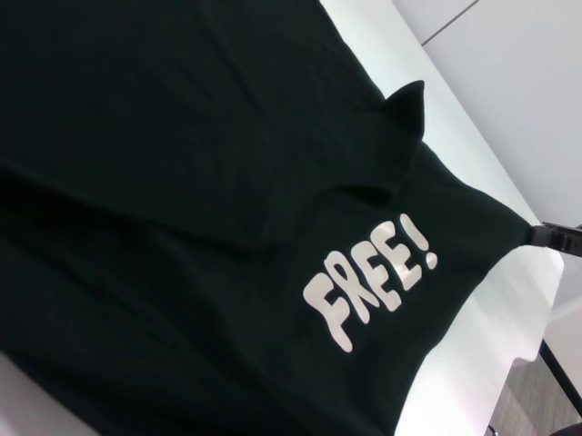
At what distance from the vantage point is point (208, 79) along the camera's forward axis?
38.0 cm

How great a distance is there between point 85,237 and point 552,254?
73.5 centimetres

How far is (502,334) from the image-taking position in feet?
1.689

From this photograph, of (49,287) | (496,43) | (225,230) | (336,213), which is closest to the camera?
(49,287)

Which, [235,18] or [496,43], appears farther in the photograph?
[496,43]

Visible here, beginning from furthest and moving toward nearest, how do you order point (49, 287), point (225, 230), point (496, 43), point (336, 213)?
point (496, 43) > point (336, 213) > point (225, 230) > point (49, 287)

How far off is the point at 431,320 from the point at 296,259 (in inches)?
5.35

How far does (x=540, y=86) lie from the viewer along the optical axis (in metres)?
0.862

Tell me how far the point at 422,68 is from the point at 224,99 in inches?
21.55

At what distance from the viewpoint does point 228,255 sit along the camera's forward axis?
11.84 inches

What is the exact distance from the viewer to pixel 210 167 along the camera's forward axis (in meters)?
0.328

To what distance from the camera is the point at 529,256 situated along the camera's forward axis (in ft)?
2.369

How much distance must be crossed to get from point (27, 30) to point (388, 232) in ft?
0.934

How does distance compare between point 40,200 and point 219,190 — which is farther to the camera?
point 219,190

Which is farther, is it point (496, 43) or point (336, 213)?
point (496, 43)

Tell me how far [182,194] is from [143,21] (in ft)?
0.445

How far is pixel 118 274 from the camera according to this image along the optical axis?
0.803 feet

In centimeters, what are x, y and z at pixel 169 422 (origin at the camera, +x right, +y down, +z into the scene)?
(-4.7, 8.3, 23.0)

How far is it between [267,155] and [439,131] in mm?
419

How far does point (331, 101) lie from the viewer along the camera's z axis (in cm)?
49.7

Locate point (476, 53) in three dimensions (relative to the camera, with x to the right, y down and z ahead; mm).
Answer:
(307, -269, 894)

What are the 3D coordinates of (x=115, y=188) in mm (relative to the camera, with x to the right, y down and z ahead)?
(-82, -16, 270)

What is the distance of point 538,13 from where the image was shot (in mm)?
839
